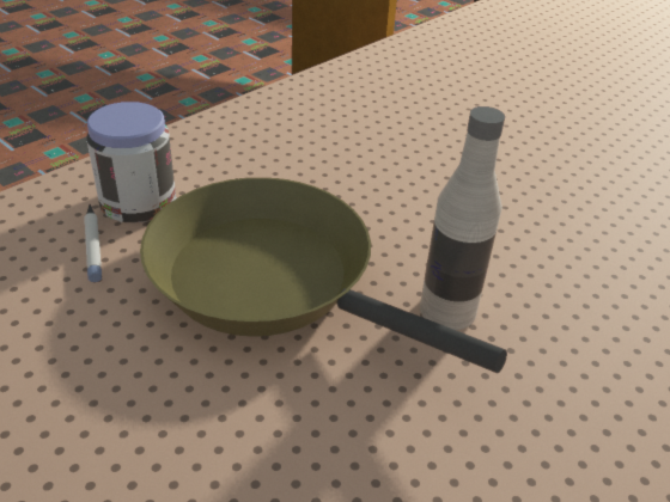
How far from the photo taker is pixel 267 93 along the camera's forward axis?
110.1 cm

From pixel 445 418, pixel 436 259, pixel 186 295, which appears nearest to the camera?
pixel 445 418

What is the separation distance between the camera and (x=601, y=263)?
816mm

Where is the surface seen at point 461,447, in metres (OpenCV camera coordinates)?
(0.109, 0.170, 0.612)

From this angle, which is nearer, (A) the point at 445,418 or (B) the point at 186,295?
(A) the point at 445,418

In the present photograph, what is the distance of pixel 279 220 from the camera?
84.3cm

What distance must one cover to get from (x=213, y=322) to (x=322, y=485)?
18.8cm

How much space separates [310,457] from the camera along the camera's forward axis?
0.598 m

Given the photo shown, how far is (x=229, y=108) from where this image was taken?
1.059 meters

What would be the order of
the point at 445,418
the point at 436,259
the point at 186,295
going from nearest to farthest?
the point at 445,418
the point at 436,259
the point at 186,295

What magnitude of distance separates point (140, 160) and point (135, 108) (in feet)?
0.237

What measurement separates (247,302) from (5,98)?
91.76 inches

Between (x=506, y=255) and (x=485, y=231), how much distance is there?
7.43 inches

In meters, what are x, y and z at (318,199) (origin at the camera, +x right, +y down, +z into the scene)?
(-0.019, -0.061, 0.826)

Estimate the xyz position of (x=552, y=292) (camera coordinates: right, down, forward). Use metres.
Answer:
(0.238, 0.045, 0.773)

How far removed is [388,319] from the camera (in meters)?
0.658

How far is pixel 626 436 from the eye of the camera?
0.628 meters

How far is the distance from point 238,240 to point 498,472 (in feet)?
1.256

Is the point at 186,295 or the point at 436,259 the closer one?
the point at 436,259

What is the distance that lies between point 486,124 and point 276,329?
0.276 m

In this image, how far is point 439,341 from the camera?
0.626 metres

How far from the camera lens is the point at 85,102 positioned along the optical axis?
2675mm
